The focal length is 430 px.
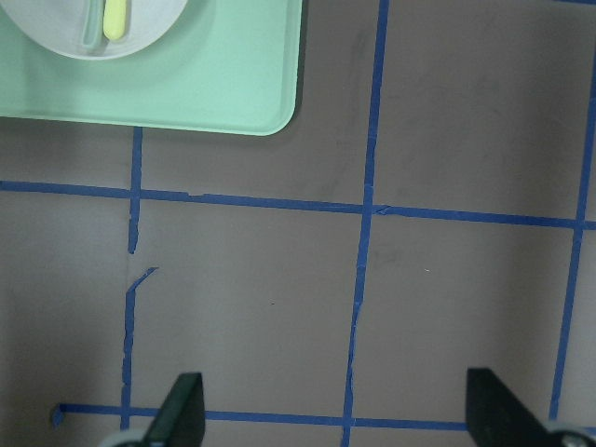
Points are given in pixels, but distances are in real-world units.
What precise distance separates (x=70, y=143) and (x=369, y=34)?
330 mm

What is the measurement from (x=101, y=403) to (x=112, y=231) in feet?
0.62

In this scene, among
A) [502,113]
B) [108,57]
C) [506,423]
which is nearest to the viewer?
[506,423]

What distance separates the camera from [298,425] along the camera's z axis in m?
0.48

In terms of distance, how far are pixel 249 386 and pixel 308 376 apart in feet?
0.22

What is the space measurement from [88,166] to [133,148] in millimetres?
51

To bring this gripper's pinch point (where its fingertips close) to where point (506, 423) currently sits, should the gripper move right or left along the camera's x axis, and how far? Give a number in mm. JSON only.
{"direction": "right", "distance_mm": 44}

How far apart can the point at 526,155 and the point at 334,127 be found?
0.21 meters

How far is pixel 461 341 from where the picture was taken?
48.1 cm

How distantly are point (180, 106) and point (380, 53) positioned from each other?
215mm

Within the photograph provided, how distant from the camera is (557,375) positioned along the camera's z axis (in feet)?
1.61

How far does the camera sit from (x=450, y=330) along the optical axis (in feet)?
1.57

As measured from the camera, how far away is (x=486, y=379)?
0.13 metres

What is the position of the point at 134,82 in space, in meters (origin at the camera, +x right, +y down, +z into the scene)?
(-0.168, -0.146, 0.441)

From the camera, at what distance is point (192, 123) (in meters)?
0.45

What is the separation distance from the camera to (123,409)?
1.550 ft

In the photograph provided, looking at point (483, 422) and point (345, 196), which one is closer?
point (483, 422)

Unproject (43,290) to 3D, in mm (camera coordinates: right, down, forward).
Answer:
(-272, 69, 459)

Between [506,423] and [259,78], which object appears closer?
[506,423]

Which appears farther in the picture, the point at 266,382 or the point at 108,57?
the point at 266,382

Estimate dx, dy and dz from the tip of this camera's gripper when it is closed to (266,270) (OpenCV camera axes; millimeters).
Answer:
(-47, -9, 306)

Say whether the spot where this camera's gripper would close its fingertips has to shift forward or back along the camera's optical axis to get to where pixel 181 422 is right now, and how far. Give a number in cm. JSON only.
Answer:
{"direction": "back", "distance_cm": 4.1}

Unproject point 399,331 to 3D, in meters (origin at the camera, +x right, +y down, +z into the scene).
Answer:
(0.110, 0.118, 0.478)

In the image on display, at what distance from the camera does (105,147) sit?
44.9cm

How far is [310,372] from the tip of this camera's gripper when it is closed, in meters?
0.33

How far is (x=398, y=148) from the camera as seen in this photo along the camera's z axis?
460mm

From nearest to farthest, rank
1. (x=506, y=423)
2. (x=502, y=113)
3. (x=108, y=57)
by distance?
(x=506, y=423) < (x=108, y=57) < (x=502, y=113)
